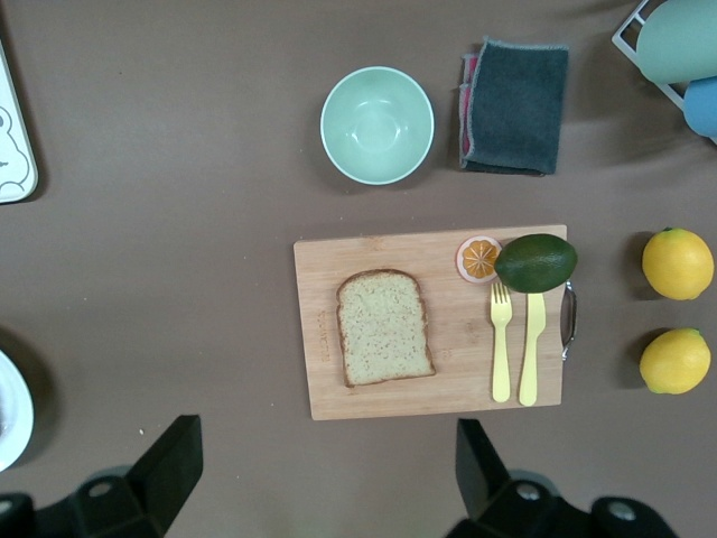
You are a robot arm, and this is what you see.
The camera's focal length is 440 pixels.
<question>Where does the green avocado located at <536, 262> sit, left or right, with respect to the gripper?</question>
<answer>Right for the green avocado located at <536, 262>.</answer>
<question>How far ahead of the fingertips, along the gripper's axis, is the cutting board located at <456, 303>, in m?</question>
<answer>0.372 meters.</answer>
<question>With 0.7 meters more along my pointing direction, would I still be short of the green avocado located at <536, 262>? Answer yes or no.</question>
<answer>no</answer>
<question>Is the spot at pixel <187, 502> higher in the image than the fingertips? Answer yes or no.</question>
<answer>No.</answer>
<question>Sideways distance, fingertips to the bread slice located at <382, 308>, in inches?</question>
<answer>Close to 1.6 inches right.</answer>
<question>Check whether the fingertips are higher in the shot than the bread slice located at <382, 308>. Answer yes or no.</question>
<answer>No.</answer>
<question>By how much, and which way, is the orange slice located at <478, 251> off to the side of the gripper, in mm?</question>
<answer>Probably 155 millimeters right.</answer>
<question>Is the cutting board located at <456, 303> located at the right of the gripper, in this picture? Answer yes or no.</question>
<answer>yes</answer>
